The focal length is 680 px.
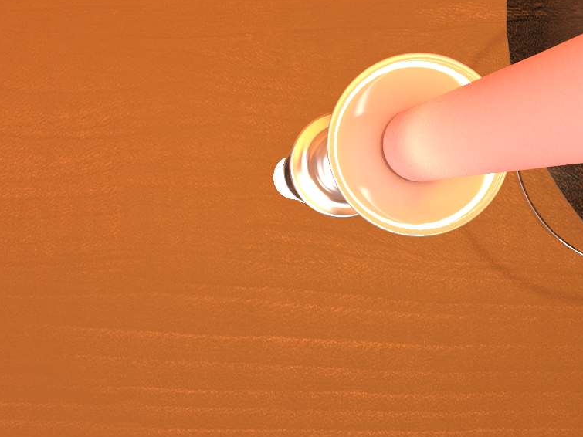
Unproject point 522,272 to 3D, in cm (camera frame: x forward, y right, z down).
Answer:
(29, 9, 2)

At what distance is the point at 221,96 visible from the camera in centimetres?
28

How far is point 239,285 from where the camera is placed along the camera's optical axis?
11.1 inches

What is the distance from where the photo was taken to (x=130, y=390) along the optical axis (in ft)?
0.93

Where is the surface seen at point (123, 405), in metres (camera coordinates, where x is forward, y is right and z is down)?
(0.28, -0.07, 0.08)

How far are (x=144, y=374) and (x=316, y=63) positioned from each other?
146mm

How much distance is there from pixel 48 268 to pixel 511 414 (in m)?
0.20

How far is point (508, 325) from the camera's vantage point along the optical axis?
289 millimetres

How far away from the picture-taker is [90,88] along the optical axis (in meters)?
0.28

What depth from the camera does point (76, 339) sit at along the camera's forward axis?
0.92 ft

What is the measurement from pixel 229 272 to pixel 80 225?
6 centimetres

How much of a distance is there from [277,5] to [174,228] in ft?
0.33

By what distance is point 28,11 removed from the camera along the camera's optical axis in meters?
0.27

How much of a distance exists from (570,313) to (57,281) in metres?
0.21

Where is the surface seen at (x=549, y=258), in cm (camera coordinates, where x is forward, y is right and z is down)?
(29, 11, 2)

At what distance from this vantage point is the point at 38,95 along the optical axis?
275 mm

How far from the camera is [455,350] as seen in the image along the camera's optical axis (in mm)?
288

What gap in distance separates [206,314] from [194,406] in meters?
0.04
